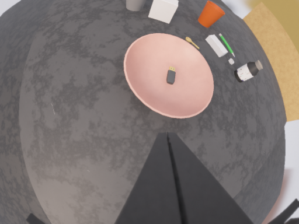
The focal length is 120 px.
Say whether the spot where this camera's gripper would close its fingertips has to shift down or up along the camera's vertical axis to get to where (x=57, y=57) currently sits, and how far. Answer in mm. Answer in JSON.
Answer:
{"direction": "up", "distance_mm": 149}

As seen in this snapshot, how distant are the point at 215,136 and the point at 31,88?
1.461 feet

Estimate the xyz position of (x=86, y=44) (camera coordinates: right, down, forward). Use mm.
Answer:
(-147, -156, 212)

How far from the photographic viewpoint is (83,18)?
0.734 feet

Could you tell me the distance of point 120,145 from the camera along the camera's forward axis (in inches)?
7.61

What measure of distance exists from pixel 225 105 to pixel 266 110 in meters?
0.361

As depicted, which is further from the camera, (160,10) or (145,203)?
(160,10)

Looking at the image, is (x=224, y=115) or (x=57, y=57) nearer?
(x=57, y=57)

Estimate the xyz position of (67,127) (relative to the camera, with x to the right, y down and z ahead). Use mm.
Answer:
(-149, 28, 175)

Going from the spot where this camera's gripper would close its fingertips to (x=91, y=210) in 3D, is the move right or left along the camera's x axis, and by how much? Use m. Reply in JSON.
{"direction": "left", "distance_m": 0.128}

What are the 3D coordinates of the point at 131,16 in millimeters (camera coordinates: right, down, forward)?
(-52, -280, 260)

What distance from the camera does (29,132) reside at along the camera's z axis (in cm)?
14.7

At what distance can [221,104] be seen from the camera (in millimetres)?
268

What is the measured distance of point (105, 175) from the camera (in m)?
0.176

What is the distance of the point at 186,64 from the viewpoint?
25.0 centimetres

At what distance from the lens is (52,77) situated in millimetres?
181

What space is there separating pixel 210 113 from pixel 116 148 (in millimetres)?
221

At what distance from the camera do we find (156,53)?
0.236 meters

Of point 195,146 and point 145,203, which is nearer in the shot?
point 145,203

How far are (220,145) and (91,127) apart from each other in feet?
0.944

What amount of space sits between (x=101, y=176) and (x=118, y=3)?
0.493 metres

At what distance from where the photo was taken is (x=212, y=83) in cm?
21.9

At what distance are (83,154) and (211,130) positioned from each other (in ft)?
0.890

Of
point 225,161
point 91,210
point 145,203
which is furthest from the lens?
point 225,161

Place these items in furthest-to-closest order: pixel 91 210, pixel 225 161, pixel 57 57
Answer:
pixel 225 161 > pixel 57 57 > pixel 91 210

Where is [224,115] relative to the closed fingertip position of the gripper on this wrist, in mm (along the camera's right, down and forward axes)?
(179, -17, 155)

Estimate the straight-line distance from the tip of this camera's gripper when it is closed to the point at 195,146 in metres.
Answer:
0.152
